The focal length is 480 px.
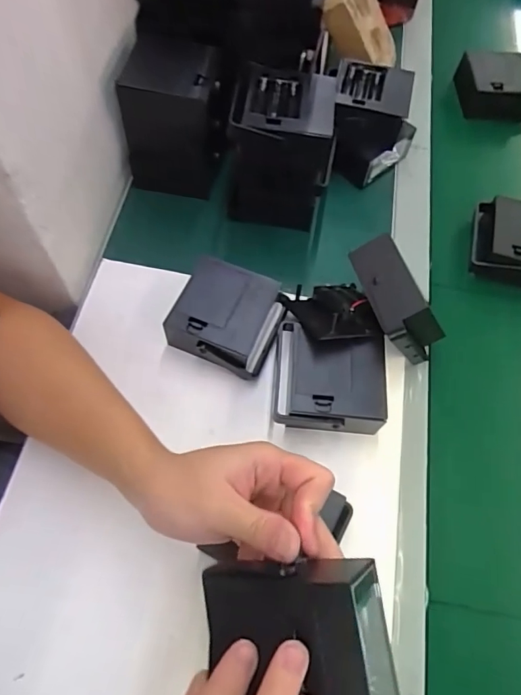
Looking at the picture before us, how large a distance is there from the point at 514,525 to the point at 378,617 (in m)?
0.284

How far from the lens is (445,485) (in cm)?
50.2

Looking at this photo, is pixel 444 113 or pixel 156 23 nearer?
pixel 156 23

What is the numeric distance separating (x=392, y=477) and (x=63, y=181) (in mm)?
379

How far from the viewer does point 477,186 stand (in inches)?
23.65

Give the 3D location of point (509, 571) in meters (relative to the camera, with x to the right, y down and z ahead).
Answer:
(0.228, 0.206, 0.441)

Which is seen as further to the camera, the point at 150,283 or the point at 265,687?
the point at 150,283

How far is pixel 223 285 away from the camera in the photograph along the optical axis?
440 millimetres

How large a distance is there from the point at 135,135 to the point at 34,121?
161 millimetres

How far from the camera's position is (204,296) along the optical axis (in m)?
0.433

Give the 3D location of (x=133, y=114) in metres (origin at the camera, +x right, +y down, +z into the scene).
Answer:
(-0.123, -0.228, 0.469)

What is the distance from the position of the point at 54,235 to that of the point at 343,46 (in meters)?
0.445

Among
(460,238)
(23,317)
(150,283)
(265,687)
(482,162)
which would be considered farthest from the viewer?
(482,162)

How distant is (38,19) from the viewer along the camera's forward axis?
1.084 feet

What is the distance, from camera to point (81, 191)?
17.59 inches

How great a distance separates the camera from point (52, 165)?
387 millimetres

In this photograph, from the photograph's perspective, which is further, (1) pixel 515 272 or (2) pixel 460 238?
(2) pixel 460 238

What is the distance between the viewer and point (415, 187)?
58.8 centimetres

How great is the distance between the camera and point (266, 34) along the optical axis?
1.511 ft

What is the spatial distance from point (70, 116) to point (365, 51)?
15.43 inches

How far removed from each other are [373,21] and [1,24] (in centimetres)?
46.4

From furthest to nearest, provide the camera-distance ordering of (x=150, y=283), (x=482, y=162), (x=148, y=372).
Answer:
(x=482, y=162)
(x=150, y=283)
(x=148, y=372)

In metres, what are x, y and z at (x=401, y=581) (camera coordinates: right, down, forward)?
(0.110, 0.183, 0.375)
